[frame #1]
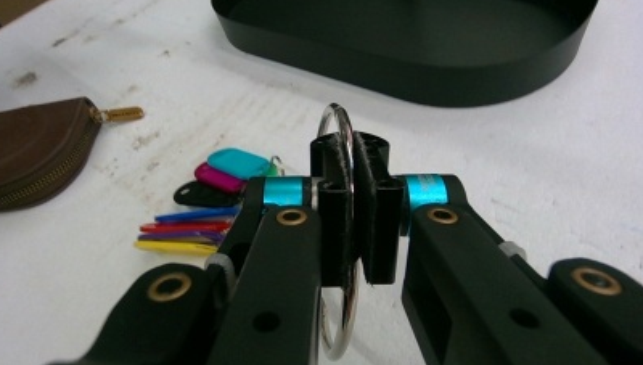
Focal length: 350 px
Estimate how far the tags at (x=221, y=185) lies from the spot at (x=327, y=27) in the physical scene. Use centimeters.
~17.3 cm

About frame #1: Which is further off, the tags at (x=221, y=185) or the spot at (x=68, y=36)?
The spot at (x=68, y=36)

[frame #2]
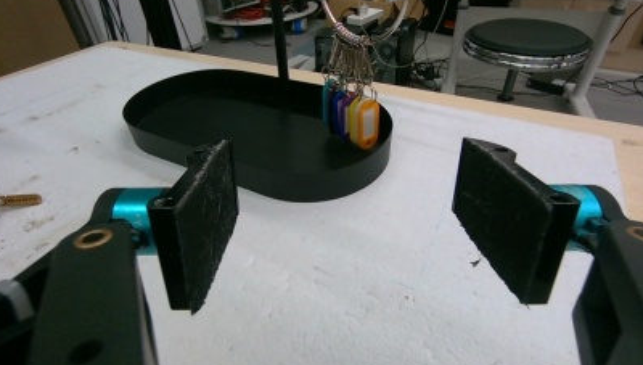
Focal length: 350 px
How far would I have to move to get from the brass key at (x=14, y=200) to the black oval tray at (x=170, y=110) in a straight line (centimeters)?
~18.5 cm

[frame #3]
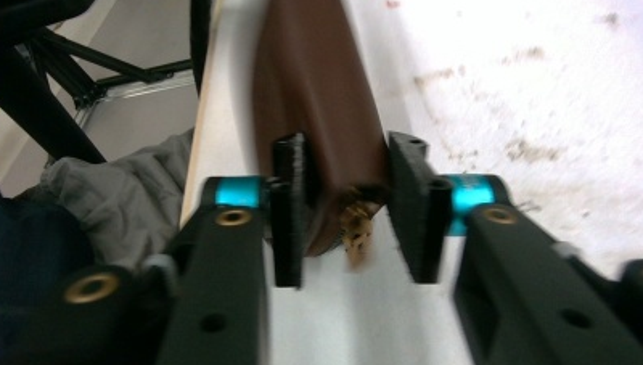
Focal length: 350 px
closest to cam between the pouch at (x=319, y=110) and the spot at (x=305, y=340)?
The pouch at (x=319, y=110)

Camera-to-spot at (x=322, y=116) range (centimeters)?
~10.4 cm

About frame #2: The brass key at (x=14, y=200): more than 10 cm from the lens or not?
Yep

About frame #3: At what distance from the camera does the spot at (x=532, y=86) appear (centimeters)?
~19.1 cm

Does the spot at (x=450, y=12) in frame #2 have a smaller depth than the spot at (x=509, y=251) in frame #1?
Nope

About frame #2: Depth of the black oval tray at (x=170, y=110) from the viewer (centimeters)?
~42.3 cm

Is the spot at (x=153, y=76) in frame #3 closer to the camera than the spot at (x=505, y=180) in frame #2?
Nope

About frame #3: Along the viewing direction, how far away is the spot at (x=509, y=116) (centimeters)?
~18.2 cm

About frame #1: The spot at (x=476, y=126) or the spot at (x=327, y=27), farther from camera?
The spot at (x=327, y=27)

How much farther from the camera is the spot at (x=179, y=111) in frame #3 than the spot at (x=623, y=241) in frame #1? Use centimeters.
116.8 cm

